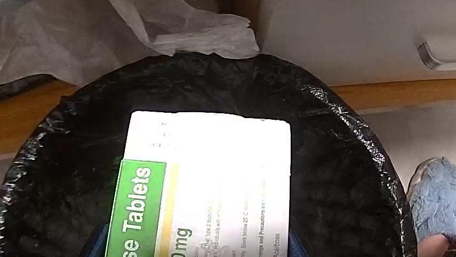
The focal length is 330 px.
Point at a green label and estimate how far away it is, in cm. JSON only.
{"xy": [130, 253], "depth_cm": 10.2}
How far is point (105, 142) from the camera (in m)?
0.235
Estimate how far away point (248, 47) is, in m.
0.189
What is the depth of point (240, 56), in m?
0.193
